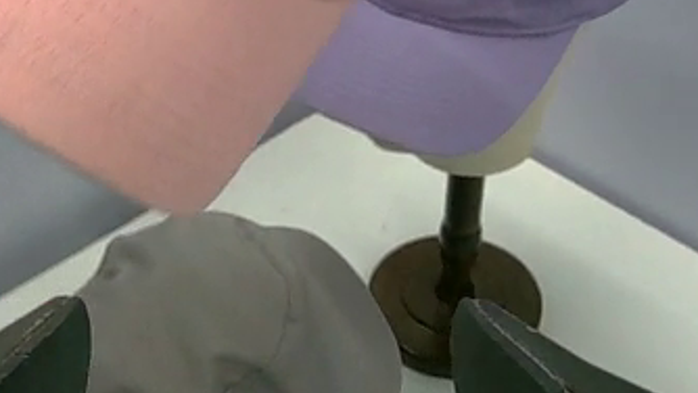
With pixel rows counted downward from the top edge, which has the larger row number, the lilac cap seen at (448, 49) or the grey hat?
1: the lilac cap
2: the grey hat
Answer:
2: the grey hat
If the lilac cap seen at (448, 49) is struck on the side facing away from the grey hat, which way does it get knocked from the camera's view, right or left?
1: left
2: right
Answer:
1: left
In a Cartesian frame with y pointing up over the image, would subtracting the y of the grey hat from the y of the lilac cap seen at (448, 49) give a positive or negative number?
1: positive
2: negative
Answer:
1: positive
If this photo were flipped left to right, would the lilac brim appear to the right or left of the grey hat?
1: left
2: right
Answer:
1: left
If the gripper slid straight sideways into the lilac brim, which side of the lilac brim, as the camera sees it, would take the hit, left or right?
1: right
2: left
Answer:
2: left
